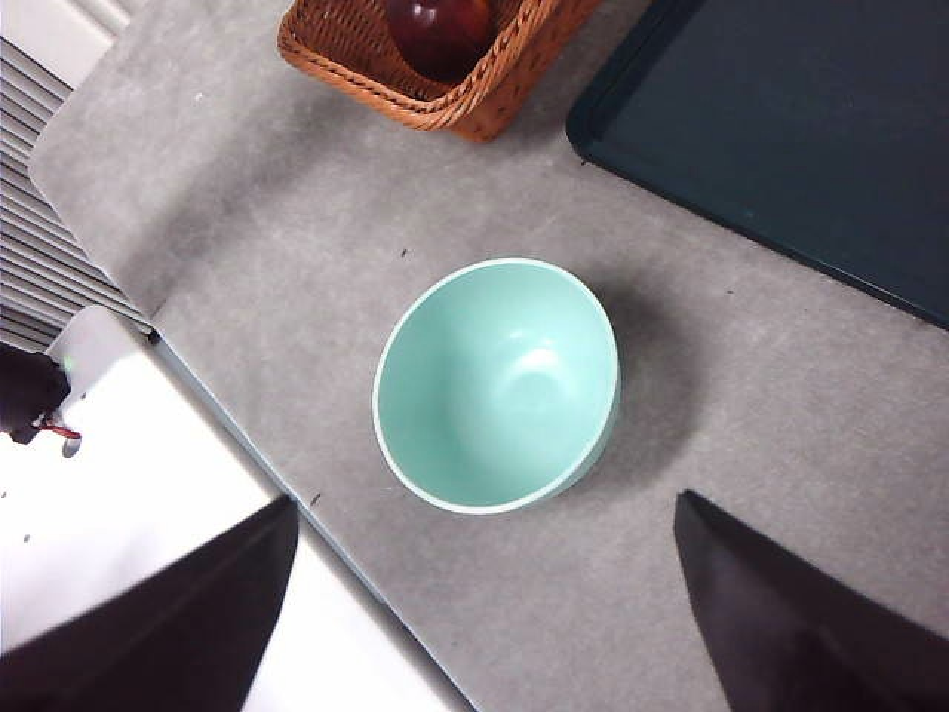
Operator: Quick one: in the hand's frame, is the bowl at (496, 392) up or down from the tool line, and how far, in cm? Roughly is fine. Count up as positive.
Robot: -7
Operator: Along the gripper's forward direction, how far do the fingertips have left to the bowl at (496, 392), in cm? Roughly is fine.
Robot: 22
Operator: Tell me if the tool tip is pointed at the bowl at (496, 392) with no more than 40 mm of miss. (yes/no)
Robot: no
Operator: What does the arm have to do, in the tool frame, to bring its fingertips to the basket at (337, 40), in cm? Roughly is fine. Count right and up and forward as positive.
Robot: [-10, 11, 41]
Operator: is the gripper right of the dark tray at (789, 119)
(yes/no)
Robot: no
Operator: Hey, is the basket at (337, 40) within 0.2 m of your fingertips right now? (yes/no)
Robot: no
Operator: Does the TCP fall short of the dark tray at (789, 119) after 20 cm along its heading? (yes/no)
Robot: yes
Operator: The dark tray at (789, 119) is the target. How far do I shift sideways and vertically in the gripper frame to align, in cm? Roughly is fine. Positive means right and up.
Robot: [15, 6]
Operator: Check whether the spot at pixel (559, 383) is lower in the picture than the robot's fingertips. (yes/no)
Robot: no
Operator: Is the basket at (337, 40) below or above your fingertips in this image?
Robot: above
